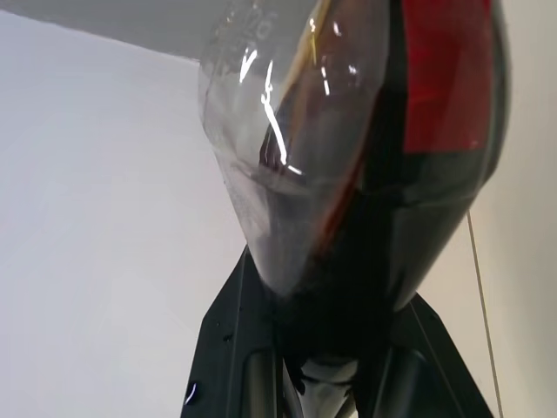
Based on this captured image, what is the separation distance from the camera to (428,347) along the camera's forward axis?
0.064 metres

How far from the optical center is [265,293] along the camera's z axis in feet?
0.230

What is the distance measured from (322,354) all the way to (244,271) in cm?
2.4

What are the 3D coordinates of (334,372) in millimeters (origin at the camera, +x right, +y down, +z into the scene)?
(11, 31, 67)

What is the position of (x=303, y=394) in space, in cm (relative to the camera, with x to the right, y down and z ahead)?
(0.5, 3.9, 7.3)

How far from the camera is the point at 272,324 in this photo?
64 millimetres

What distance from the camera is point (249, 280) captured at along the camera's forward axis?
0.073 metres

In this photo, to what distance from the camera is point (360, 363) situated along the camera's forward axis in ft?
0.216

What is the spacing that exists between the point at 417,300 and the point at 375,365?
0.059 ft

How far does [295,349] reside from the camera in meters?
0.065

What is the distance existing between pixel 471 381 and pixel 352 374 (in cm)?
2.1

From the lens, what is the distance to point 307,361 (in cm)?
6.6

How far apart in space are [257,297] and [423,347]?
0.108 feet

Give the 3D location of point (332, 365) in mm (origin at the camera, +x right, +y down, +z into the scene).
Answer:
(10, 29, 65)

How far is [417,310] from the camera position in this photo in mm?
72

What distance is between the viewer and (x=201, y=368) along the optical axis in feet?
0.189
